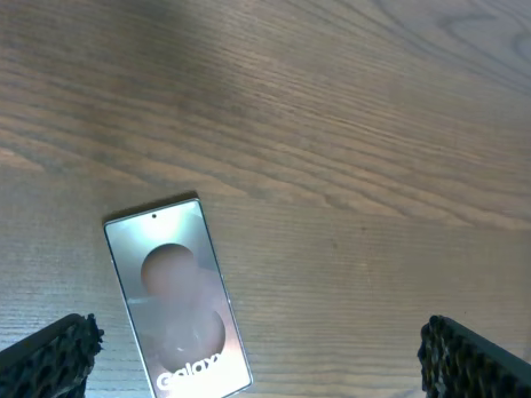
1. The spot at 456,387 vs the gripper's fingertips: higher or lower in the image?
Lower
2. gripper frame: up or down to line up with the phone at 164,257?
Down
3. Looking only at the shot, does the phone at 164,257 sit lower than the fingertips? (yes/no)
No
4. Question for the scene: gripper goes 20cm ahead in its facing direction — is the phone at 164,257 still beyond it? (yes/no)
No
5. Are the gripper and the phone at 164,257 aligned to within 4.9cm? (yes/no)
No
